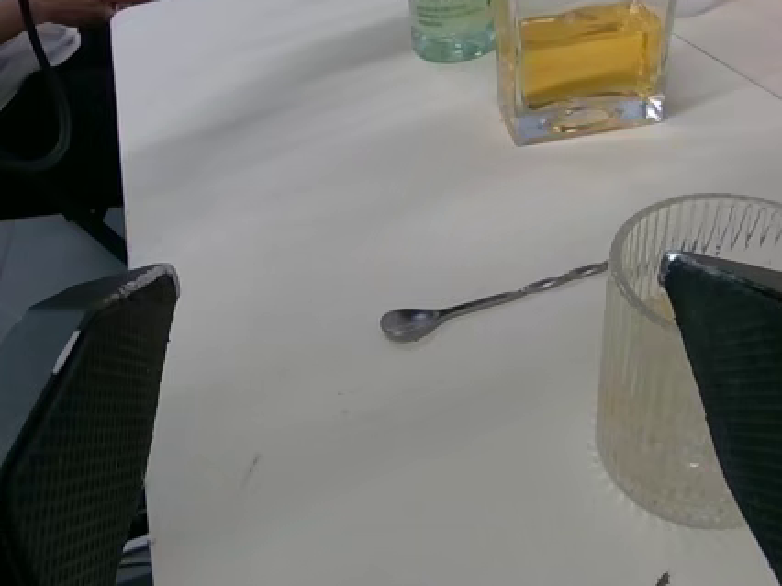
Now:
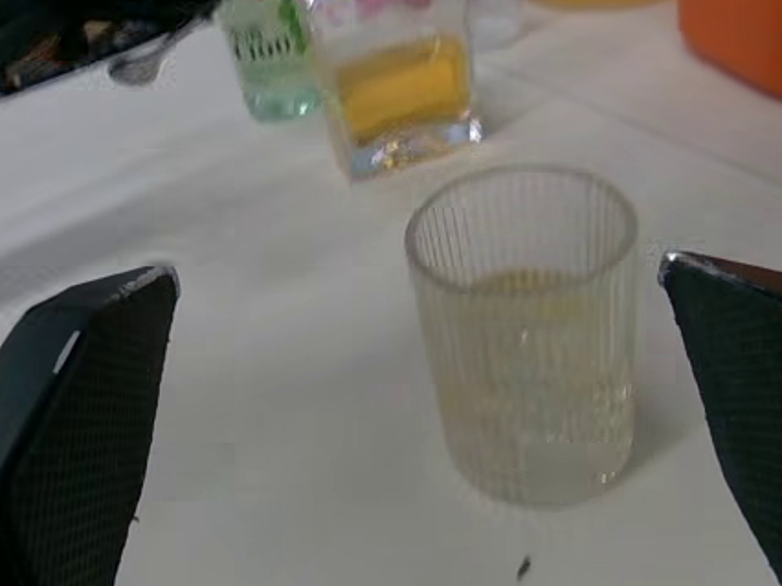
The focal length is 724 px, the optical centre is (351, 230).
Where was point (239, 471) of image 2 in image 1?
[388, 427]
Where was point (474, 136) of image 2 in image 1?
[652, 116]
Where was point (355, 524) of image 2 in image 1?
[497, 503]
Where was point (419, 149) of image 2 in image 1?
[591, 120]
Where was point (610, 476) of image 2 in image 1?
hidden
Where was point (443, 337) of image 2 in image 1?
[629, 357]
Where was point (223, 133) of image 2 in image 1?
[385, 68]
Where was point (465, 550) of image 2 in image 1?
[603, 552]
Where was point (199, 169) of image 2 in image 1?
[360, 105]
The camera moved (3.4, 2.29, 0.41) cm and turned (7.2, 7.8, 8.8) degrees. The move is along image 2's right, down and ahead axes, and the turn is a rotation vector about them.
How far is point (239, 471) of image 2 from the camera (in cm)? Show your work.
Match in image 1: (388, 427)
Lens distortion: small
Without the rotation = (388, 427) rotated by (-7.2, -7.8, -8.8) degrees = (327, 528)
Parallax in x = 327 − 239 = 88 px
Pixels from centre = 327 − 351 = -24 px
Depth = (focal length × move right − pixels from centre × move ahead) / parallax = (724 × 3.4 − (-24) × 0.41) / 88 = (2461.6 − (-9.84)) / 88 = 2471.44 / 88 = 28.1 cm
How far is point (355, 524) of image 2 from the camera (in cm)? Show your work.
Match in image 1: (497, 503)
Lens distortion: small
Without the rotation = (497, 503) rotated by (-7.2, -7.8, -8.8) degrees = (450, 585)
Parallax in x = 450 − 355 = 95 px
Pixels from centre = 450 − 351 = 99 px
Depth = (focal length × move right − pixels from centre × move ahead) / parallax = (724 × 3.4 − 99 × 0.41) / 95 = (2461.6 − 40.59) / 95 = 2421.01 / 95 = 25.5 cm
